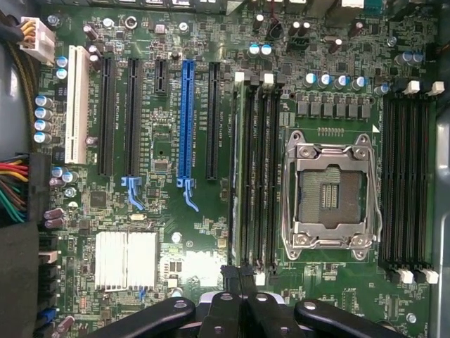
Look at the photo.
Horizontal position check: is the motherboard at [256, 134] right or left of the heatsink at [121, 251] in the image?
right
Does the heatsink have a width smaller than 10 centimetres?
yes
In the image, should the motherboard at [256, 134] move up or down to reach the heatsink?
down
